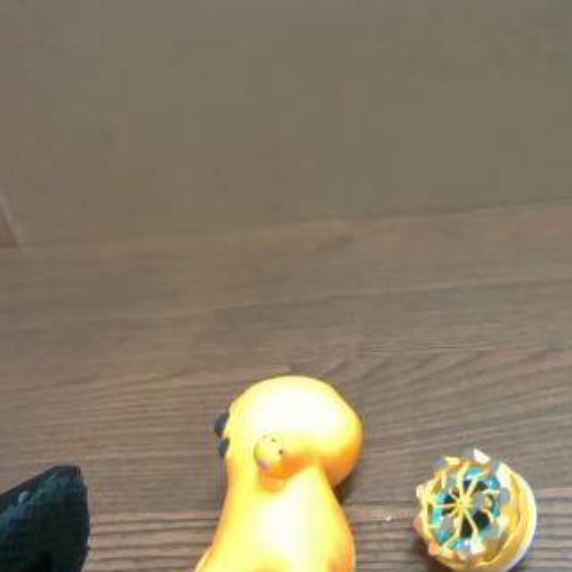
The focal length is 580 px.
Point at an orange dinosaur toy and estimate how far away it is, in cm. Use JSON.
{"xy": [277, 560], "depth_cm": 20.3}
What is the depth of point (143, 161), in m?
0.588
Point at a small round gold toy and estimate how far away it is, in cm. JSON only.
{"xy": [476, 519], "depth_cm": 24.6}
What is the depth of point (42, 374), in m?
0.424
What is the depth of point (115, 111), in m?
0.562
